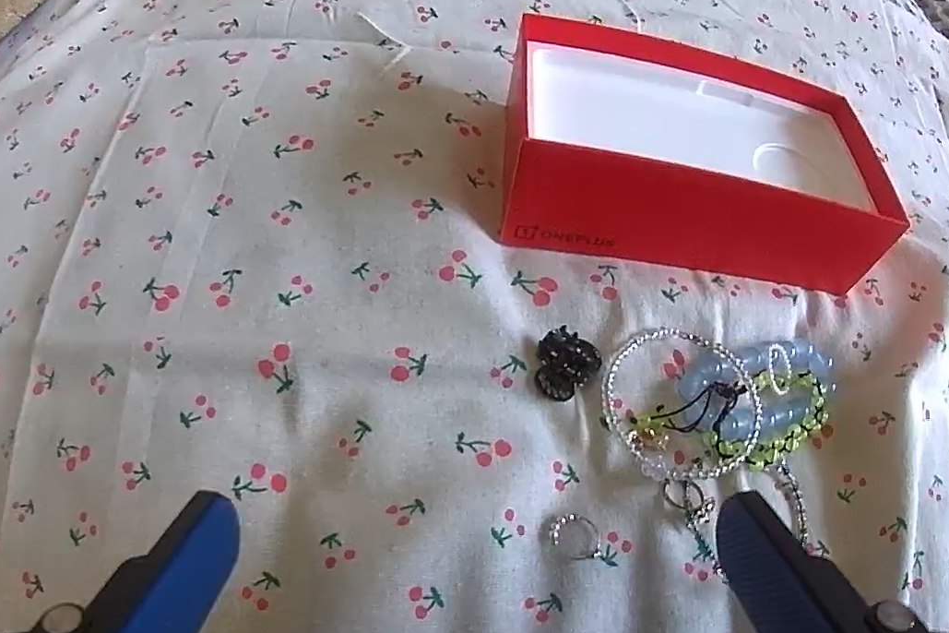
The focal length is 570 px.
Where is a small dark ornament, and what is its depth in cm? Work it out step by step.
Position in the image: (565, 361)
Endpoints: (536, 389), (586, 339)
Span in pixels = √((586 − 536)² + (389 − 339)²) = 71 px
Actual span ≈ 2.5 cm
Distance from the camera = focal length × actual span / span in pixels = 570 × 2.5 / 71 = 20.1 cm
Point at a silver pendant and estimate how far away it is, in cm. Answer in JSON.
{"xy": [690, 499], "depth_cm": 18.8}
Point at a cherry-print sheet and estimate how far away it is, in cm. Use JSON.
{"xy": [221, 273], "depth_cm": 20.9}
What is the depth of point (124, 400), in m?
0.183
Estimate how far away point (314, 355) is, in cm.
19.6
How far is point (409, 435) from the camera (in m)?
0.187
